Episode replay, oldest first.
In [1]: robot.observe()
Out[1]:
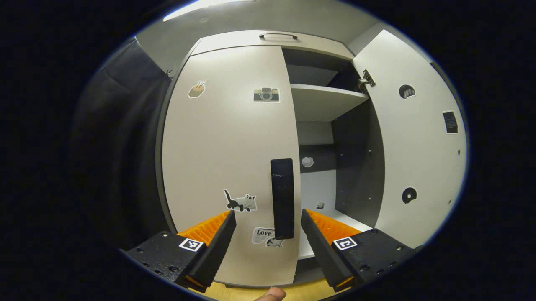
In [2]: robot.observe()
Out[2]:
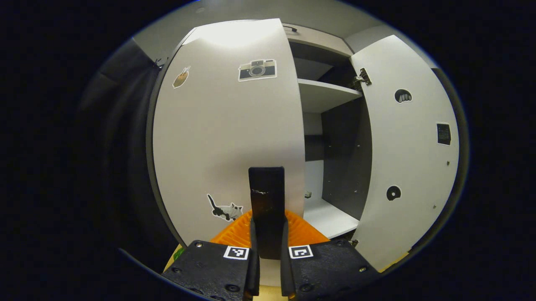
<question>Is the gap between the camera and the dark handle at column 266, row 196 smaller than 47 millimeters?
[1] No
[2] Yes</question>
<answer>[1] No</answer>
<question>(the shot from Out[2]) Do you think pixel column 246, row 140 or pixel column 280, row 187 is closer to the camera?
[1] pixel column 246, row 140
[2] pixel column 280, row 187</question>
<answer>[2] pixel column 280, row 187</answer>
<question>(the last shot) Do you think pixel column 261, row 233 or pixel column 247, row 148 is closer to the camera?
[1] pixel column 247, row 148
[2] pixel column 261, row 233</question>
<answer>[2] pixel column 261, row 233</answer>
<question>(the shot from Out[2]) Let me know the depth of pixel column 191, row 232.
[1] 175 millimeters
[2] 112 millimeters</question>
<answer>[1] 175 millimeters</answer>
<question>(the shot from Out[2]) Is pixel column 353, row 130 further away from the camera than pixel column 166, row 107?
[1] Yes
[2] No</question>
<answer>[1] Yes</answer>
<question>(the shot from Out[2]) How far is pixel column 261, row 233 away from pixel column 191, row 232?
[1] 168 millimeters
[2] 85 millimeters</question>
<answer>[1] 168 millimeters</answer>
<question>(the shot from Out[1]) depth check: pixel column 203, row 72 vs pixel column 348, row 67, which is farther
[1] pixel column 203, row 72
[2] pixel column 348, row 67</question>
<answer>[2] pixel column 348, row 67</answer>
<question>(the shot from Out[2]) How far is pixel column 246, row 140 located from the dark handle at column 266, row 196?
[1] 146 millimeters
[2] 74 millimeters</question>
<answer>[2] 74 millimeters</answer>
